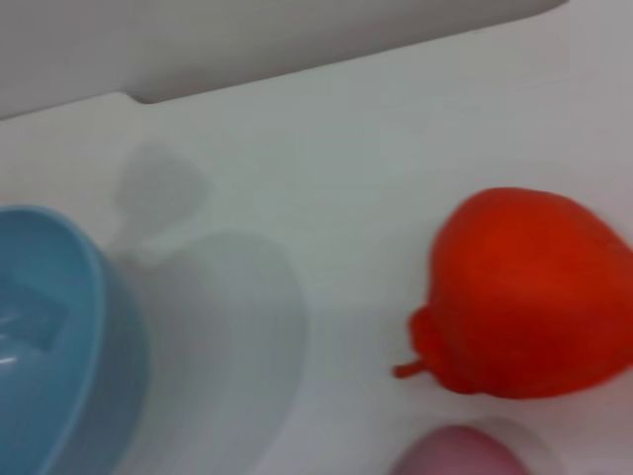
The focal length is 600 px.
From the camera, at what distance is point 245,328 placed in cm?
36.5

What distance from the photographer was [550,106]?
1.159 feet

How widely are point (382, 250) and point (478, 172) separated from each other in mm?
72

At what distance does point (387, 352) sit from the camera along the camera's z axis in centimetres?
31.9

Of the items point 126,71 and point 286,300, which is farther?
point 126,71

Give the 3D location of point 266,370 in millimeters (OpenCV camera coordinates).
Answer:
(-33, 76, 347)

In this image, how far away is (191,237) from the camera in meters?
0.42

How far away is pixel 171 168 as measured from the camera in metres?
0.46

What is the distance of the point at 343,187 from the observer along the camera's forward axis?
384 mm

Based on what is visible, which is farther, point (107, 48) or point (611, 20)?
point (107, 48)

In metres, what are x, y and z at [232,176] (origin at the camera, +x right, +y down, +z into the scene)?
(-0.065, -0.045, 0.430)

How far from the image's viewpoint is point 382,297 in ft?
1.10

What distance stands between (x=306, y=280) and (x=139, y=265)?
13.7 cm

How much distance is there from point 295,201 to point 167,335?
0.12 metres

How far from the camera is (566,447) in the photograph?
0.911 ft

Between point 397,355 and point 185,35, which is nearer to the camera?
point 397,355

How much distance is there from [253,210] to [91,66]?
209mm

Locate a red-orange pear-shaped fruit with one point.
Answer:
(529,291)
